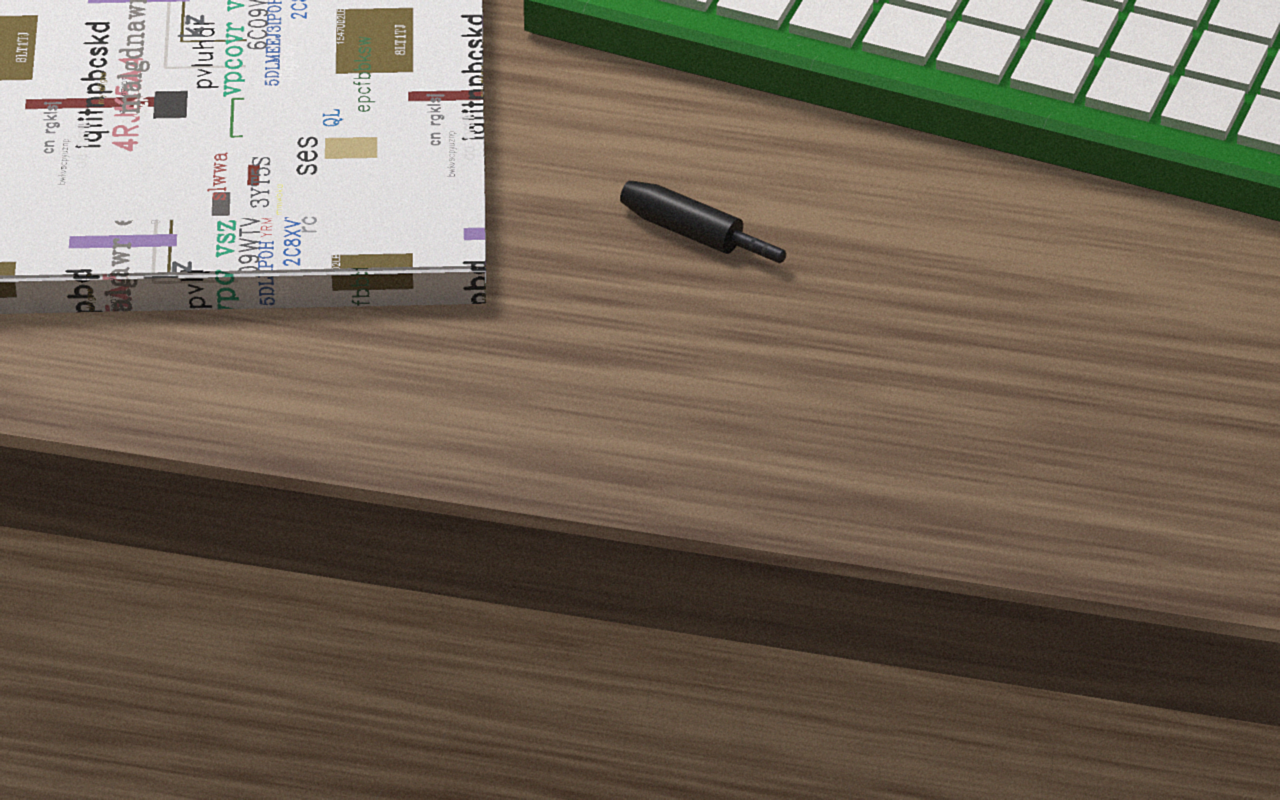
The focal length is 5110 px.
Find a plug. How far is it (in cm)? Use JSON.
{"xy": [694, 219], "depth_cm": 120.8}
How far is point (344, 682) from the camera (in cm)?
216.7
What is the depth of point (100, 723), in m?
2.149
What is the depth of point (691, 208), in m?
1.209
